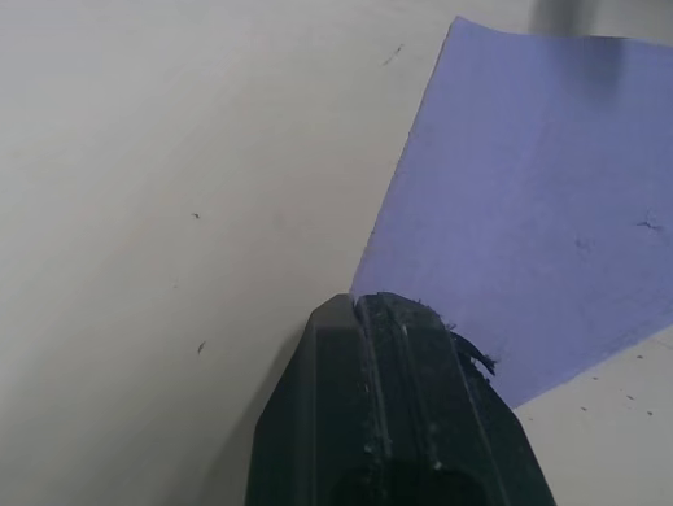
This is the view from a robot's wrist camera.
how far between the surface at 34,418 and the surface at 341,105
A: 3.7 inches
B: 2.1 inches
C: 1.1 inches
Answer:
A
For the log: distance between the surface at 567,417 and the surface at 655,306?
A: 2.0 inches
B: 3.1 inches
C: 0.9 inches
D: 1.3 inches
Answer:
D
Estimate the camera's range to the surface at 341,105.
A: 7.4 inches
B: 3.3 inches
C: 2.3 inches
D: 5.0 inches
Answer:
D
